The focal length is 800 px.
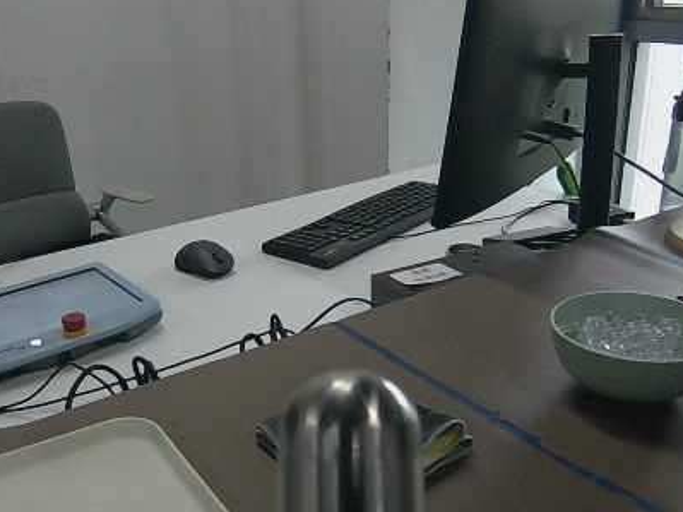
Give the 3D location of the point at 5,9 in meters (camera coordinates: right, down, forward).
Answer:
(-1.001, -0.735, 2.363)

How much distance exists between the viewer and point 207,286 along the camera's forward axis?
1.179 m

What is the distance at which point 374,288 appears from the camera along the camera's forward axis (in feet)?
3.338

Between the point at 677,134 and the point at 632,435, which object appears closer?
the point at 632,435

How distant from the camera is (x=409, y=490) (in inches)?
4.34

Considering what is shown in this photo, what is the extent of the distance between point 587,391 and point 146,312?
58.5 cm

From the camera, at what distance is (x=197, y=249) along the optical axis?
1249 millimetres

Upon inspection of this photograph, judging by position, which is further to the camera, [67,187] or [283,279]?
[67,187]

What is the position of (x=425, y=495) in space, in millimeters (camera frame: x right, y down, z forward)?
(58, 165, 545)

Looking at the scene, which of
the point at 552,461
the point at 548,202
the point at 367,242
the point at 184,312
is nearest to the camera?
the point at 552,461

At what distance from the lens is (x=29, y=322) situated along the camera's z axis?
1.013 metres

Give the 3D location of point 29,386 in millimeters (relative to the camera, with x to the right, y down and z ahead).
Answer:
(-360, 150, 897)

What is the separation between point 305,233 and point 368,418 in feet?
4.068

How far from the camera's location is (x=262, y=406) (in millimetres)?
660

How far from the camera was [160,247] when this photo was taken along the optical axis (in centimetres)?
135.0

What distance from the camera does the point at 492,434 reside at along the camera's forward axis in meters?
0.616

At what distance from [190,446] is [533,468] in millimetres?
257

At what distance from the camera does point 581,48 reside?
117.1 cm

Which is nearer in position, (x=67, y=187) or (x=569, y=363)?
(x=569, y=363)

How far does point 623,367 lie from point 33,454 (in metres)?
0.454

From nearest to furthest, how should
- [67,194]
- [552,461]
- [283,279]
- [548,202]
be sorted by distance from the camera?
[552,461] < [283,279] < [548,202] < [67,194]

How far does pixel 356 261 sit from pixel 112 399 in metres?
0.639

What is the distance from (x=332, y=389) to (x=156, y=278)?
3.722 feet
